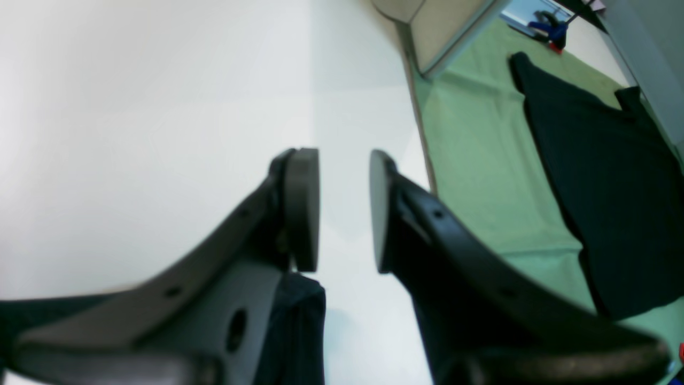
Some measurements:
[INFO] the point at x=317, y=28/the point at x=111, y=159 farther from lens: The point at x=317, y=28
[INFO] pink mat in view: No
[INFO] the dark cloth at x=603, y=187 distance from viewpoint: 49.2 centimeters
